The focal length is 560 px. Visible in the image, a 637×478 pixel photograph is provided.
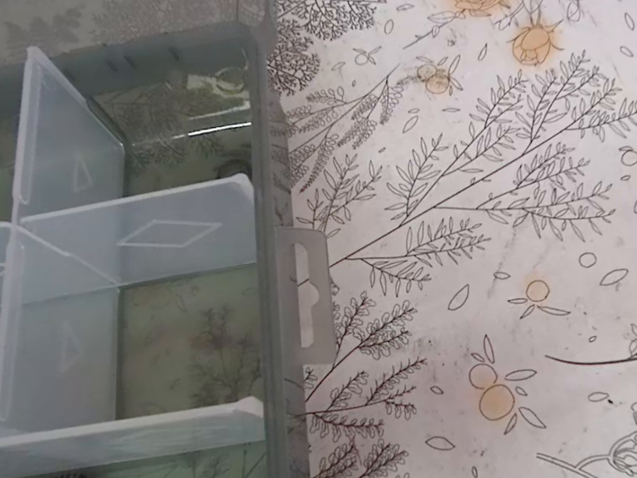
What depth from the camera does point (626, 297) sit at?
190mm

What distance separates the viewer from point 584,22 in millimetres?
243

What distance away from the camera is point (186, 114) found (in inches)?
9.96

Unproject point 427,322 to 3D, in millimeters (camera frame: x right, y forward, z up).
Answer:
(42, 206, -29)

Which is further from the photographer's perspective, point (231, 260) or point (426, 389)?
point (231, 260)

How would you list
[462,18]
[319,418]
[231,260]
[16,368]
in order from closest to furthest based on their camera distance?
[16,368], [319,418], [231,260], [462,18]

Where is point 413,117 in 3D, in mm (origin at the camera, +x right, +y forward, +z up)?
(43, 245, 47)

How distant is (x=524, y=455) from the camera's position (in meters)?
0.178

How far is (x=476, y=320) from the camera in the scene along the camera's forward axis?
0.202m

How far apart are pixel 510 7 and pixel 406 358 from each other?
0.518 ft

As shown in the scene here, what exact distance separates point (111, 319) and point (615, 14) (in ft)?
0.792

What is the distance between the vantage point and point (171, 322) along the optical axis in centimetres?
23.2

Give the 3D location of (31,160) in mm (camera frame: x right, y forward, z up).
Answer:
(-90, 206, 22)

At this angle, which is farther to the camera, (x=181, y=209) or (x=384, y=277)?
(x=384, y=277)

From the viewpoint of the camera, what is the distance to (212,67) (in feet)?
0.761

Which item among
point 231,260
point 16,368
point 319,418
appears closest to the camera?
point 16,368

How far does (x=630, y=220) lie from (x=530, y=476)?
99mm

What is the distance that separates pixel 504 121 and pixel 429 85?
3.7cm

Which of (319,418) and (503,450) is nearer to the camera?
(503,450)

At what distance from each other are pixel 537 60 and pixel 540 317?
0.109 metres

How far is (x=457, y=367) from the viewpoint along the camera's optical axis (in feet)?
0.644

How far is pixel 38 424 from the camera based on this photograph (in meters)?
0.182

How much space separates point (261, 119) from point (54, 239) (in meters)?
0.076
